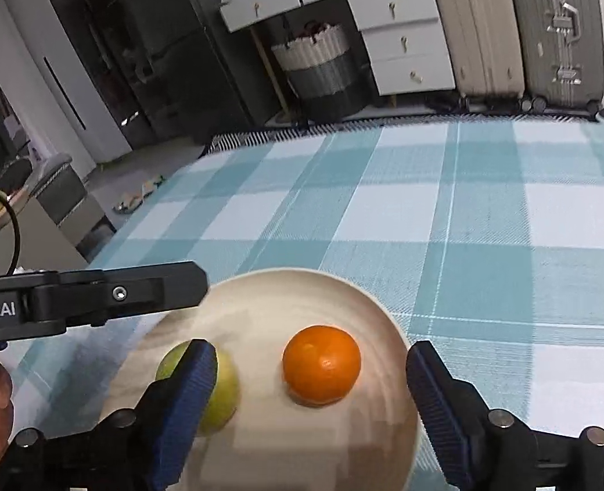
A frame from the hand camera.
**Question:** Find the depth of point (187, 17).
Options: 100.3 inches | 56.7 inches
**Answer:** 56.7 inches

**Question:** Depth of point (155, 303) from the viewer?
Options: 4.9 inches | 3.1 inches
**Answer:** 4.9 inches

**Question:** i need the depth for point (161, 442)
Options: 5.4 inches | 2.6 inches
**Answer:** 2.6 inches

**Question:** How far does the camera sit from point (348, 69)?
Options: 28.7 inches | 57.9 inches
**Answer:** 57.9 inches

**Question:** Find the real distance, not the image one, between point (348, 69) and point (446, 189).
Options: 97.3 inches | 18.5 inches | 55.9 inches | 32.1 inches
**Answer:** 55.9 inches

**Question:** Based on this photo, what's the distance between point (187, 17) and point (520, 111)?
Options: 38.9 inches | 155.1 inches | 61.7 inches | 97.8 inches
**Answer:** 61.7 inches

**Question:** Determine whether point (520, 111) is positioned at a distance of less than 20 inches from the camera.
Options: Yes | No
**Answer:** No

**Question:** Is point (473, 410) at a shallower depth than point (446, 189)?
Options: Yes | No
**Answer:** Yes

